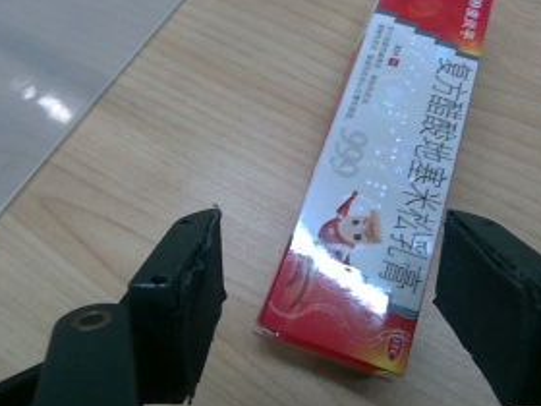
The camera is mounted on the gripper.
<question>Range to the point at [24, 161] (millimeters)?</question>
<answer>It's about 159 mm away.</answer>
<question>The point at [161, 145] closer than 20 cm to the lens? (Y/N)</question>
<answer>Y</answer>
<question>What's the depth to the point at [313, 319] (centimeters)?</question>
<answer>Its depth is about 11.1 cm.</answer>
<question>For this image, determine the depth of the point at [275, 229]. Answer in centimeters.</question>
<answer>The camera is 14.5 cm from the point at [275, 229].</answer>
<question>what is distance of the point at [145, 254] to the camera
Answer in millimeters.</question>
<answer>Depth: 144 mm.</answer>
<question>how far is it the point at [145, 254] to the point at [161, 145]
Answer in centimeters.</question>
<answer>The distance is about 4.1 cm.</answer>
